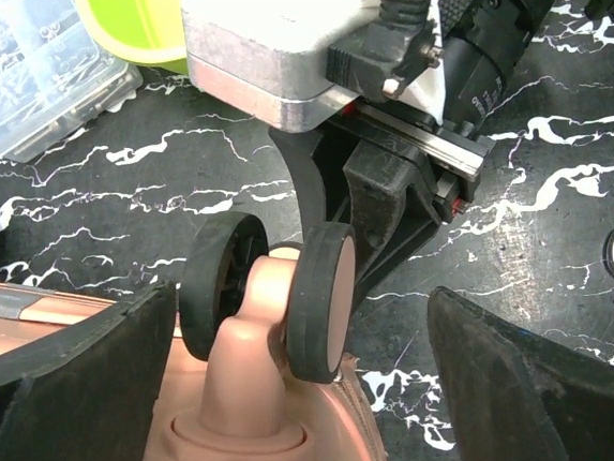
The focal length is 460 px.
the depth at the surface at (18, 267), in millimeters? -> 380 mm
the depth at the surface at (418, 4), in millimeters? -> 101 mm
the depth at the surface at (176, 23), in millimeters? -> 366 mm
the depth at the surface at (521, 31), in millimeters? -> 180 mm
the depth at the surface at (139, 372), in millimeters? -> 117 mm
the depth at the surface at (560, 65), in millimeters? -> 322 mm
